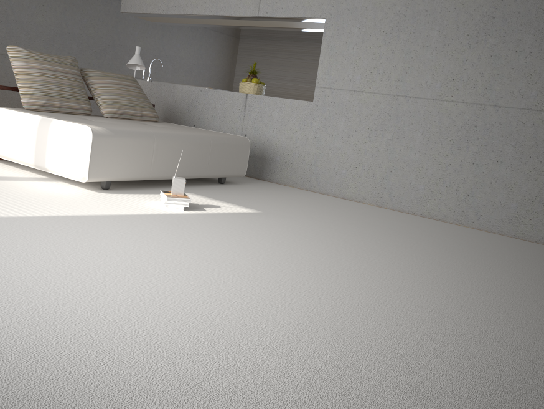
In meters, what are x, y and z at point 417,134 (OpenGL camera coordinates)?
(1.49, 0.71, -5.59)

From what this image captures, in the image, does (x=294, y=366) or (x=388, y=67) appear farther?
(x=388, y=67)

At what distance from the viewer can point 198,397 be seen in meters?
1.63

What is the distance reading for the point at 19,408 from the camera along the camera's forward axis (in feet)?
4.74

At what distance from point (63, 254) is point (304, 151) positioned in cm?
396

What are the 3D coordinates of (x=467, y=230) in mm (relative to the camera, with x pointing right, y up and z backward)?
(1804, -239, -5169)

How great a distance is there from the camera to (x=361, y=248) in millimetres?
3809

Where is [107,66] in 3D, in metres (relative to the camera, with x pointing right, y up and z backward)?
(-2.75, 2.30, -8.97)

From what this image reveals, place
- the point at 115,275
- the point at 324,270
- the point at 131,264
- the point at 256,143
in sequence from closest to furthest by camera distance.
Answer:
the point at 115,275
the point at 131,264
the point at 324,270
the point at 256,143

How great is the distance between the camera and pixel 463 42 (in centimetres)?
528

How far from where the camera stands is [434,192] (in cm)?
555

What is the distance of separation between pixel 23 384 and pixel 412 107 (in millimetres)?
4804

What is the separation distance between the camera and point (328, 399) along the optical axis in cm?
173

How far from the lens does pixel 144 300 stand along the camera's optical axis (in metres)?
2.29

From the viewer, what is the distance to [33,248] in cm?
274

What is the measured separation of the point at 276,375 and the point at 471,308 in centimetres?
141

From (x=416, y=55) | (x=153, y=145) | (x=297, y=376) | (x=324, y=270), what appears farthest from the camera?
(x=416, y=55)

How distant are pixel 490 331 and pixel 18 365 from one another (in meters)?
1.94

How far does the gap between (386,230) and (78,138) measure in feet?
8.45

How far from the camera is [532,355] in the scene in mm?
2339

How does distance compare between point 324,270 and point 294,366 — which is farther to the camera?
point 324,270

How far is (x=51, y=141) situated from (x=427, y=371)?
11.6ft

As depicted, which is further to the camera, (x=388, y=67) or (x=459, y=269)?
(x=388, y=67)
